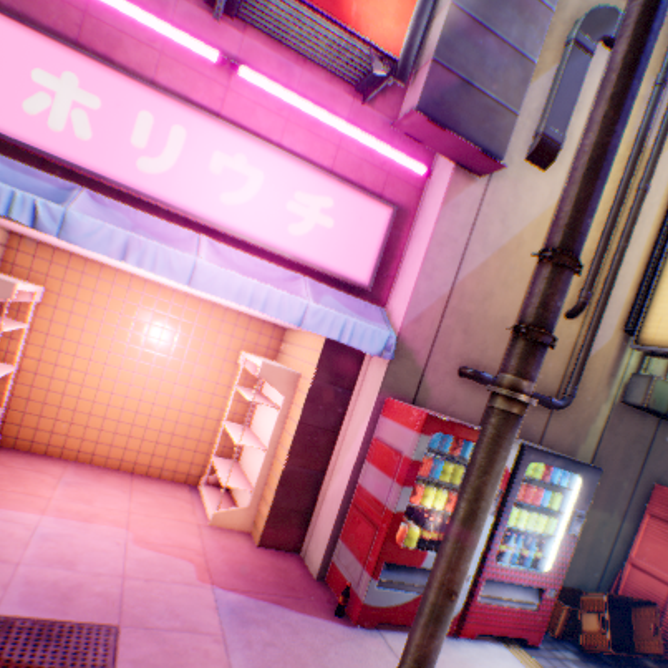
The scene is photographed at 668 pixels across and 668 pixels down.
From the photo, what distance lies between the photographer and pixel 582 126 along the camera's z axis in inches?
240

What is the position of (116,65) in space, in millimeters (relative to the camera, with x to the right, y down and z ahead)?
(-1846, -2255, 5147)

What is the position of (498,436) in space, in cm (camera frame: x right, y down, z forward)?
(91, 58, 281)

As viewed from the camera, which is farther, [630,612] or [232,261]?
[630,612]

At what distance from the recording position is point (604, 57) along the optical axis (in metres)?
6.14

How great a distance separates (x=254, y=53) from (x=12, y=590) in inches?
197

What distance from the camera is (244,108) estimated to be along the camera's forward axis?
216 inches

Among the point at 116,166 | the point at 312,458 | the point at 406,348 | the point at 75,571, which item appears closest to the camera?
the point at 75,571

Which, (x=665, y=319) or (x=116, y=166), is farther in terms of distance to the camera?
(x=665, y=319)

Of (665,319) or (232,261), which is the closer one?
(232,261)

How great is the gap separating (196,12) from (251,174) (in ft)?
4.64

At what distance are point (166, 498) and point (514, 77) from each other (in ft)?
19.5

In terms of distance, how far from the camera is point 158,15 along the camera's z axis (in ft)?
17.2

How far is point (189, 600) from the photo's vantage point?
420 centimetres

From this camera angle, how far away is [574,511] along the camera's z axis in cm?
521

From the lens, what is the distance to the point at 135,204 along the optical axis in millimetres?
5219

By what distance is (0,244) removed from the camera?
6.39m

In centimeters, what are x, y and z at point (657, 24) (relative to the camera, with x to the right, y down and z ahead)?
(173, -161, 296)

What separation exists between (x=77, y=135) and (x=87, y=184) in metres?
0.39

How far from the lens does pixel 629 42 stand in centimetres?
296

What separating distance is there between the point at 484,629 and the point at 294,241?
14.4ft

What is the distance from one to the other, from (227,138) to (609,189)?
429cm

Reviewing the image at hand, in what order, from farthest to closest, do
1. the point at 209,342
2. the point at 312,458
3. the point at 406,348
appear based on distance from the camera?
1. the point at 209,342
2. the point at 312,458
3. the point at 406,348
